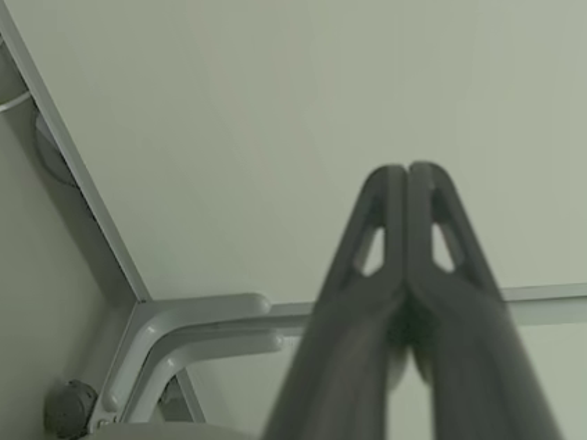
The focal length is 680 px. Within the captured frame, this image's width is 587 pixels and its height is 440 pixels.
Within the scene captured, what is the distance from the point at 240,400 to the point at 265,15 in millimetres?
683

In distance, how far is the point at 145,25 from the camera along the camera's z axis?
0.73 meters

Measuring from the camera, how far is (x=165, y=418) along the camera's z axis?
3.748 ft

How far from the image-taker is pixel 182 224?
3.007 ft

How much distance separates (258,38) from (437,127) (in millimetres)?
220

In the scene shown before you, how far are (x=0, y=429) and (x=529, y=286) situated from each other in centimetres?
65.1

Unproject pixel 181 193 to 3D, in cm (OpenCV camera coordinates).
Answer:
(-13.5, -3.5, 88.0)

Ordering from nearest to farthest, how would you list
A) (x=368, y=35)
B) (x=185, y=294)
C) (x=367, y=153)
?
1. (x=368, y=35)
2. (x=367, y=153)
3. (x=185, y=294)

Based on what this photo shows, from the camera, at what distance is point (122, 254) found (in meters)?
0.97

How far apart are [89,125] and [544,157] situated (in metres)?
0.53

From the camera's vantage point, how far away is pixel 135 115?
81.1cm

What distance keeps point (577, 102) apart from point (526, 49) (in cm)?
8.9

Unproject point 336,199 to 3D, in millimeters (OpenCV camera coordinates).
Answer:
(54, -26, 844)

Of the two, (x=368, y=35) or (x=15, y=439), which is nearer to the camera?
(x=368, y=35)

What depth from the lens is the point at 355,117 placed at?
2.495 ft

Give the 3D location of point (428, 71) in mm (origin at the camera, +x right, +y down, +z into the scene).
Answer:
(143, -159, 705)

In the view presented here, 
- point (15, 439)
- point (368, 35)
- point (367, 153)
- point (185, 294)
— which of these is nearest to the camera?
point (368, 35)

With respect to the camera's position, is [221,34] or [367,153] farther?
[367,153]

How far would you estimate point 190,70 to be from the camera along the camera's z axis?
0.76 metres

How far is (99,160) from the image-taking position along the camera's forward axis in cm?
86.7

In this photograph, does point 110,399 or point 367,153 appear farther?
point 110,399

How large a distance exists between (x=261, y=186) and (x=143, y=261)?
0.729ft

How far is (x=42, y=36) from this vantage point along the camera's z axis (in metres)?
0.76
